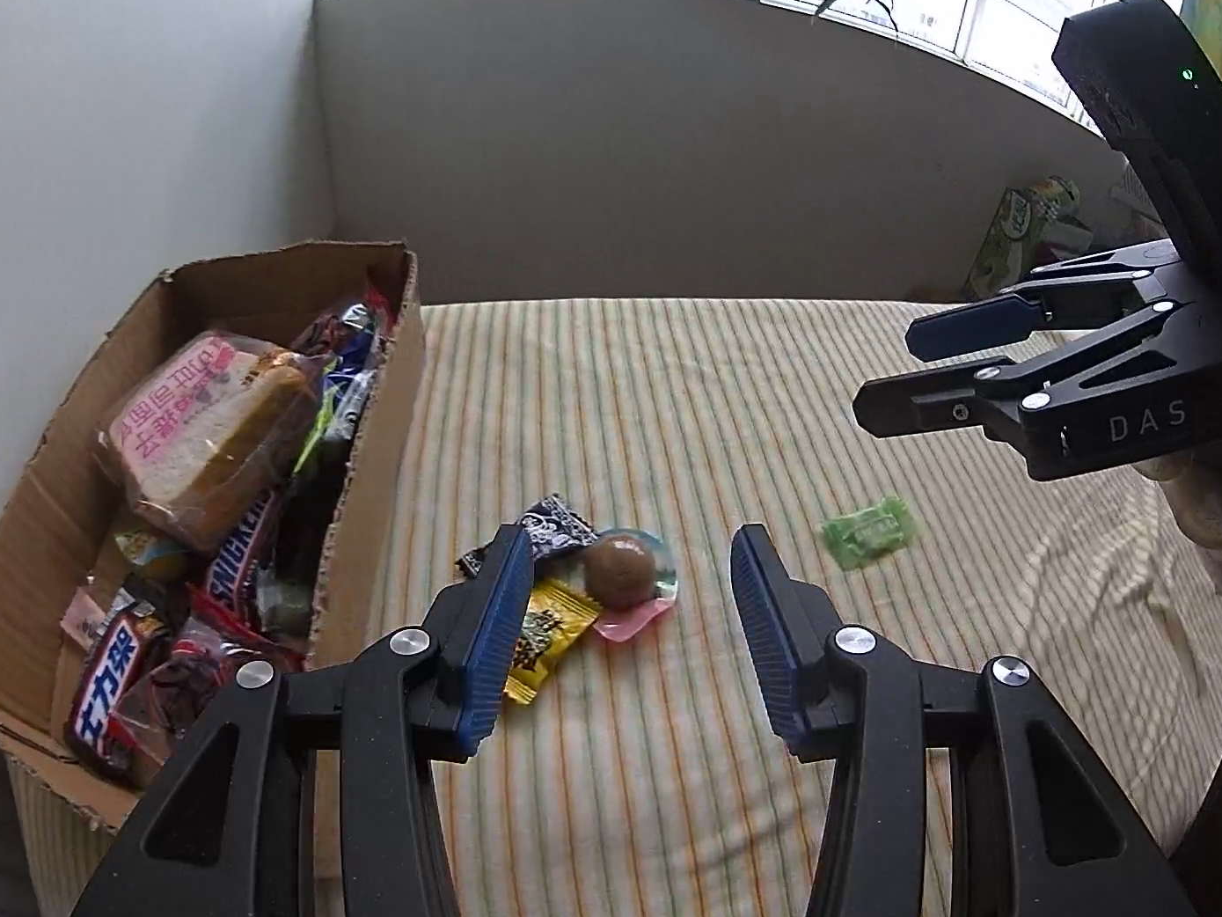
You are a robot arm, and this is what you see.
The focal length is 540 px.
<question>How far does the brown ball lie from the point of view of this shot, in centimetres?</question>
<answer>18.6cm</answer>
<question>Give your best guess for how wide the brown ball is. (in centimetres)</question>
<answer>2.6cm</answer>
